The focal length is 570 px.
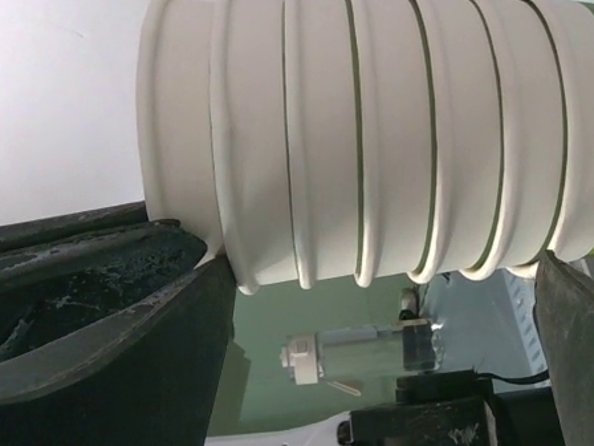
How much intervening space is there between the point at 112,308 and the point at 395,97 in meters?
0.083

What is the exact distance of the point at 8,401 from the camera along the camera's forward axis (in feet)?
0.222

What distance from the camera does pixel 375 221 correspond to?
0.138 m

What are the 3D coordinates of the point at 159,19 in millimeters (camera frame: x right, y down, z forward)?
(-32, -49, 141)

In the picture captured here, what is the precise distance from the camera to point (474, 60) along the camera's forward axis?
13.2 centimetres

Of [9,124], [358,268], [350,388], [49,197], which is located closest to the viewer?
[358,268]

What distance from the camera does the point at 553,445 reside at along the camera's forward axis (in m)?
0.298

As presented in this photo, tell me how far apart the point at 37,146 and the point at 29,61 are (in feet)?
0.333

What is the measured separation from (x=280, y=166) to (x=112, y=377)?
0.205 ft

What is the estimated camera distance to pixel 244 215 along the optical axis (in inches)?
5.46

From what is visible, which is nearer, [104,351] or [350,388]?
[104,351]

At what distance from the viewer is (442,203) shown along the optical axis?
0.442 feet

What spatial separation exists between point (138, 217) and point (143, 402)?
58 mm

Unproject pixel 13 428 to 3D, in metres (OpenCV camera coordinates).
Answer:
(-0.030, 0.022, 0.067)

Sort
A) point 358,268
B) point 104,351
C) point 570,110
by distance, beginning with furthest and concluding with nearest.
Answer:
point 358,268 → point 570,110 → point 104,351

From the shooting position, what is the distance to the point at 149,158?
0.451ft

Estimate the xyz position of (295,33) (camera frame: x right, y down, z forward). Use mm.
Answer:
(0, -44, 134)

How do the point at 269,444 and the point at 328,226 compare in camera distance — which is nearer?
the point at 328,226

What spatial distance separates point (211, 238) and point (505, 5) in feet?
0.316

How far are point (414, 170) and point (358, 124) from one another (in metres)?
0.017

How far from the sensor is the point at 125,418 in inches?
3.65

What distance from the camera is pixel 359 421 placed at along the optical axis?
0.311m

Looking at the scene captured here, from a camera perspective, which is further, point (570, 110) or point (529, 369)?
point (529, 369)
